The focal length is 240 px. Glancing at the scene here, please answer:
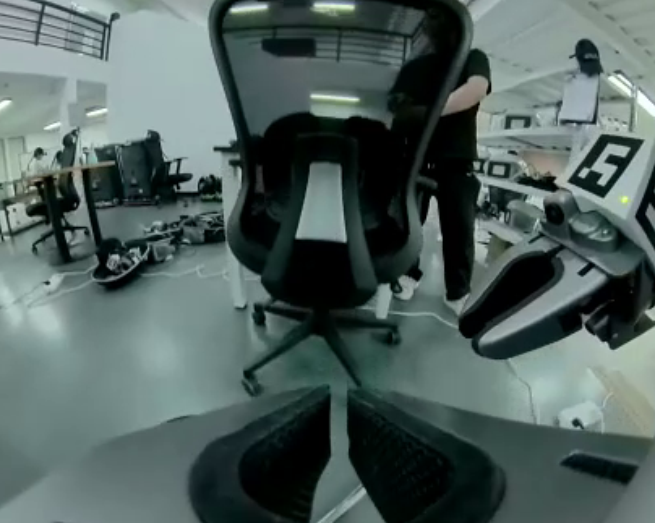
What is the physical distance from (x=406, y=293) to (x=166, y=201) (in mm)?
4005

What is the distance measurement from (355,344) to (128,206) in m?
4.33

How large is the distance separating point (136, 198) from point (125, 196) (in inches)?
10.40

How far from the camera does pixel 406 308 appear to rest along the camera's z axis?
129.1cm

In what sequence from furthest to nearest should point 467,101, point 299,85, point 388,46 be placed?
point 467,101 > point 299,85 > point 388,46

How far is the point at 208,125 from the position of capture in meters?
3.55

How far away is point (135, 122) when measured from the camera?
338.0 centimetres

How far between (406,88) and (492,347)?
0.49 meters

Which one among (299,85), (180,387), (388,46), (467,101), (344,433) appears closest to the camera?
(388,46)

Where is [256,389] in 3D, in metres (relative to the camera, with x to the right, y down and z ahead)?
(-0.236, 0.423, 0.741)

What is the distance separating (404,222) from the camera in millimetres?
573

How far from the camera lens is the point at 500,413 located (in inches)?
26.57

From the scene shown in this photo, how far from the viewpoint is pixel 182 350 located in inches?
35.55

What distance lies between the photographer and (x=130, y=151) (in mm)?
3024

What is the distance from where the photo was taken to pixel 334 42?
0.37 meters

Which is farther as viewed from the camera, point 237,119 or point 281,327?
point 281,327

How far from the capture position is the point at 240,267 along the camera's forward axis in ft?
3.67

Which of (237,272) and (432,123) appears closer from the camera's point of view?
(432,123)

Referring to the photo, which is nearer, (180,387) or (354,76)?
(354,76)

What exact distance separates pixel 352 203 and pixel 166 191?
4.17 m

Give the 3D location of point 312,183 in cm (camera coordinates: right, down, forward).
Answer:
(-3.1, -15.4, 47.2)

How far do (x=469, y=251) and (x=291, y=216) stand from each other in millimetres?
1054

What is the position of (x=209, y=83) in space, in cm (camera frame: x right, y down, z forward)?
(-193.0, -292.5, 331.2)
